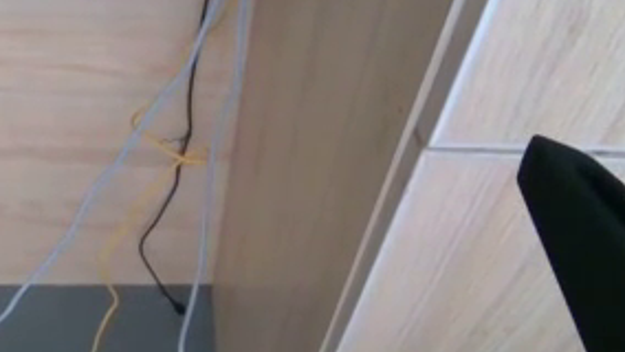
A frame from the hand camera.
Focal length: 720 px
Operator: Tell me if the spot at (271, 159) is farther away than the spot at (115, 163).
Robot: No.
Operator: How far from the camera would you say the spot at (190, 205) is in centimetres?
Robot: 105.1 cm.
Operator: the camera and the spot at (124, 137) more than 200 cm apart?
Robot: No.
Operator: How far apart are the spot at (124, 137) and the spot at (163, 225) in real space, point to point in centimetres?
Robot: 18.1 cm.
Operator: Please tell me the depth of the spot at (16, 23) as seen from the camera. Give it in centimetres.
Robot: 80.2 cm.
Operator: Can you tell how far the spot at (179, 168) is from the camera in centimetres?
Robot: 99.5 cm.
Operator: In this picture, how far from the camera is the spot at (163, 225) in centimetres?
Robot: 107.5 cm.
